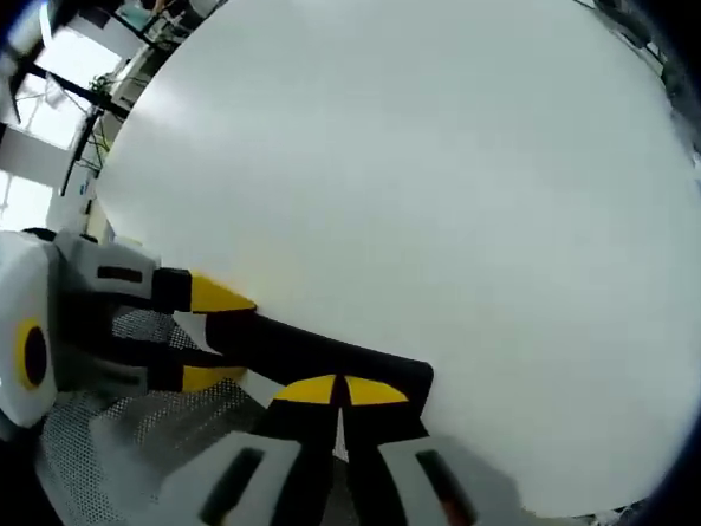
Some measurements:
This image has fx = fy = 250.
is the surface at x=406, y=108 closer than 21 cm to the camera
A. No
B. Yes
B

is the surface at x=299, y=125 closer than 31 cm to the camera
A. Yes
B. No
A

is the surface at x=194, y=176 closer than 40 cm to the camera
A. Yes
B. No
A

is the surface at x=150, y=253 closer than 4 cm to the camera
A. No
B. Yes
A

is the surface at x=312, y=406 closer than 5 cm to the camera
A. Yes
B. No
B

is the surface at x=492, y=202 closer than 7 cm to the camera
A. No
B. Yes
A

